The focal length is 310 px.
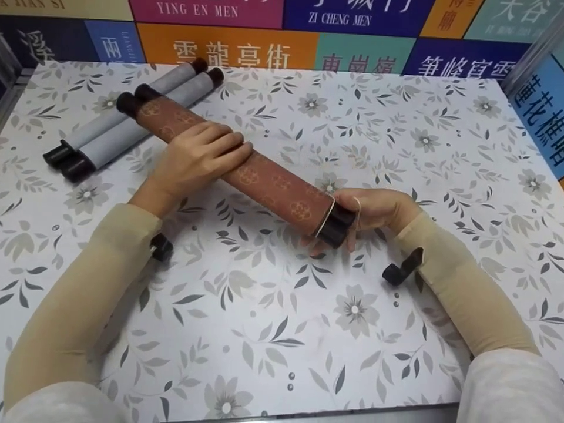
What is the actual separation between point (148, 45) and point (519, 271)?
33.67 inches

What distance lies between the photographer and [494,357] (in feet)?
1.190

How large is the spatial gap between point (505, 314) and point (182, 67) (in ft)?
2.335

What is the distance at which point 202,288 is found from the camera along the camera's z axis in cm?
45.8

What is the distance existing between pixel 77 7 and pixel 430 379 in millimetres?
902

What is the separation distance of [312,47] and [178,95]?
0.327 m

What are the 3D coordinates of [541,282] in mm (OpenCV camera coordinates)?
(435, 119, 521)

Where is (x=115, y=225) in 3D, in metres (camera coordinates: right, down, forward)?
(-0.205, 0.018, 0.379)

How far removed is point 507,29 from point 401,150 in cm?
38.1

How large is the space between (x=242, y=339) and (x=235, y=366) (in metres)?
0.035

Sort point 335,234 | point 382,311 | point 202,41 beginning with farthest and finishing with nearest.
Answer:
1. point 202,41
2. point 382,311
3. point 335,234

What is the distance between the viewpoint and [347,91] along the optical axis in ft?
2.386

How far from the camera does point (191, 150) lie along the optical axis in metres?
0.402

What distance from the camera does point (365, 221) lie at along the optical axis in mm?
495

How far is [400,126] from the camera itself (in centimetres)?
68.3

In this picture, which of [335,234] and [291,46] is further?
[291,46]

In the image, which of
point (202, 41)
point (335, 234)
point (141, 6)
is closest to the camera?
point (335, 234)

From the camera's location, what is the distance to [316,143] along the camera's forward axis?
63.0 centimetres

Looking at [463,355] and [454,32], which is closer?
[463,355]

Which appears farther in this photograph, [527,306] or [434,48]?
[434,48]

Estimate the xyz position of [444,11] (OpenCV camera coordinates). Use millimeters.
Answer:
(343, -422, 665)

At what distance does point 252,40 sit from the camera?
27.30 inches

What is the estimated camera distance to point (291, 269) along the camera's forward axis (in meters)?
0.487
